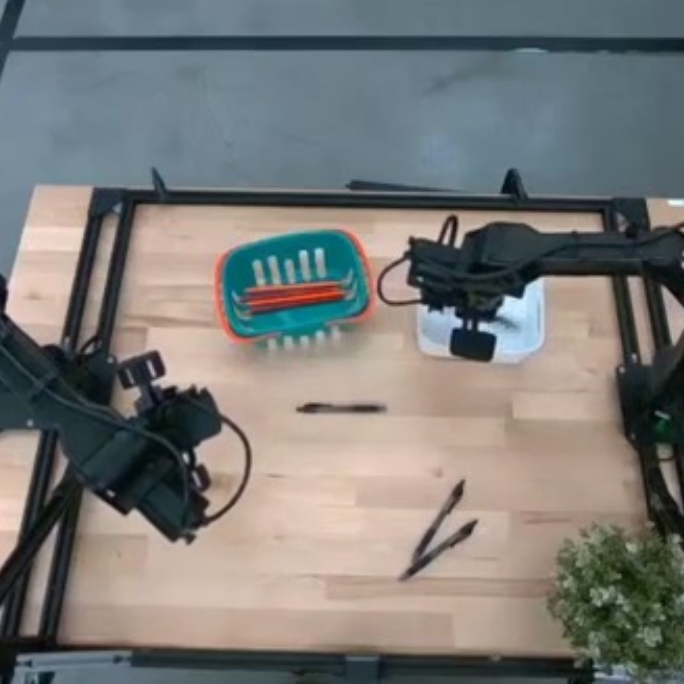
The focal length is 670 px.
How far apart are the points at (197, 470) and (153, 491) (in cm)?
12.3
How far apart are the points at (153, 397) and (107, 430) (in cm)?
17.6
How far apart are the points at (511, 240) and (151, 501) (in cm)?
49.4
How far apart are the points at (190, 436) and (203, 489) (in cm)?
8.0
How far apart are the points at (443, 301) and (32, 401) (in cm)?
54.0
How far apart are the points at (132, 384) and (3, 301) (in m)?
0.174
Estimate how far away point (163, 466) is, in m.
0.677
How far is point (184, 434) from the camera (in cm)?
76.1
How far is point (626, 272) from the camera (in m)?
0.725
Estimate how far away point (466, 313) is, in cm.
96.8
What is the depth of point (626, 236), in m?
0.721
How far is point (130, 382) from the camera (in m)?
0.789
